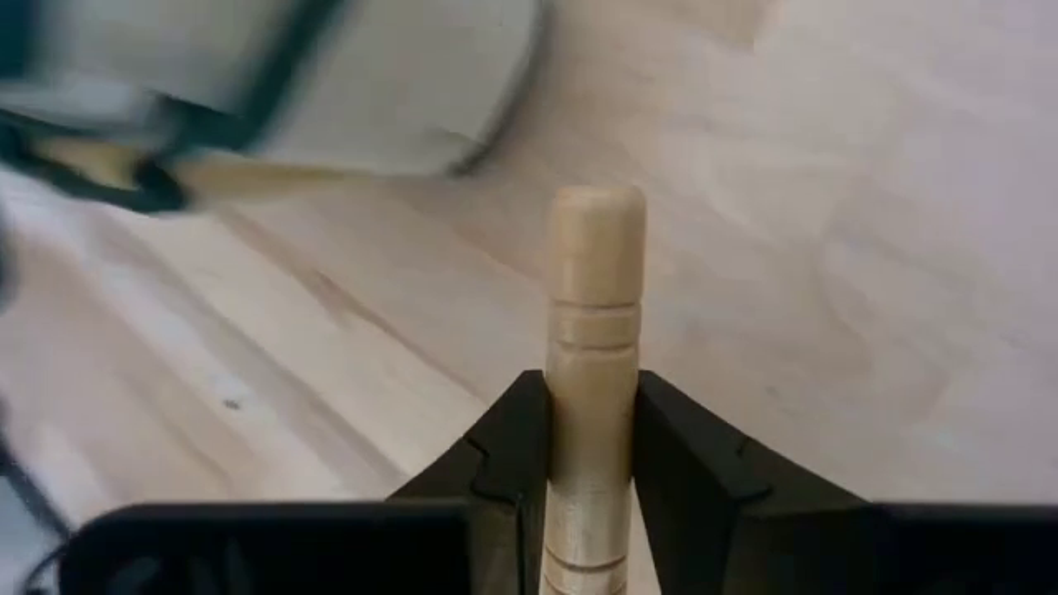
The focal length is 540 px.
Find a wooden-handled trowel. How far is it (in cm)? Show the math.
Location: (592, 331)
Opposite edges: (547, 389), (636, 392)
Span in the image = √((636 − 547)² + (392 − 389)²) = 89 px
Physical span ≈ 1.5 cm
Depth = focal length × physical span ÷ span in the image = 540 × 1.5 ÷ 89 = 9.1 cm
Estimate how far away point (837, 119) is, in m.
0.144
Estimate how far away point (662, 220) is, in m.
0.166
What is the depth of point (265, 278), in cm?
24.0
